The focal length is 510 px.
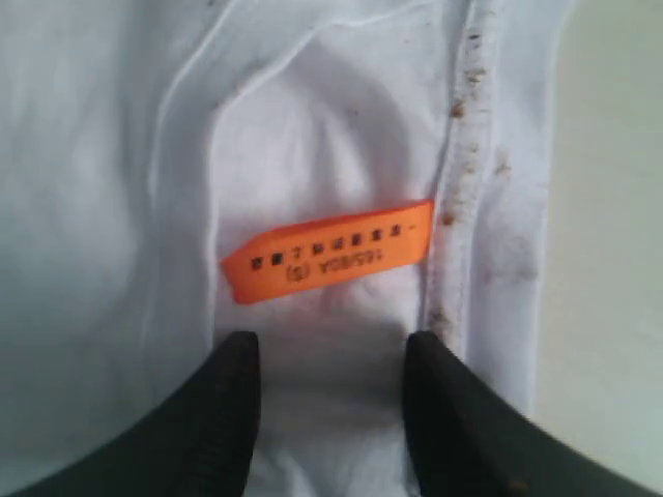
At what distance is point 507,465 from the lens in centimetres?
6.8

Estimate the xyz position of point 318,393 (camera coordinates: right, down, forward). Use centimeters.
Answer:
(-0.3, 4.0, 12.3)

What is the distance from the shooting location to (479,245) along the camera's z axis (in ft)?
0.409

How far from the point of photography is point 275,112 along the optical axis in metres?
0.119

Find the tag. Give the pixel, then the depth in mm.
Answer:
(326,251), 114 mm

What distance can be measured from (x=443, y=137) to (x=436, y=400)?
6.0 centimetres

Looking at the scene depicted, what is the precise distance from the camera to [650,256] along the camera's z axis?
128 millimetres

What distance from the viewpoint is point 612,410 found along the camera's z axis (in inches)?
4.91

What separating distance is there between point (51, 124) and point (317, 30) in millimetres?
67

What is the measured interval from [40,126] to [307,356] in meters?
0.084

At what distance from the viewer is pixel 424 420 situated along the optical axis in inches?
3.95

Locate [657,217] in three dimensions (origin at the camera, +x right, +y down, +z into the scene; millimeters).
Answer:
(81, -2, 128)

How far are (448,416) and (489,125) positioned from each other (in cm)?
6.8

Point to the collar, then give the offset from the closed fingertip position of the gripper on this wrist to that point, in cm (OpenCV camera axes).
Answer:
(461, 186), offset (3.0, -4.3, 0.2)

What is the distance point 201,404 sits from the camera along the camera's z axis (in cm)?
8.4

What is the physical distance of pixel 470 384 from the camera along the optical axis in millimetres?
92
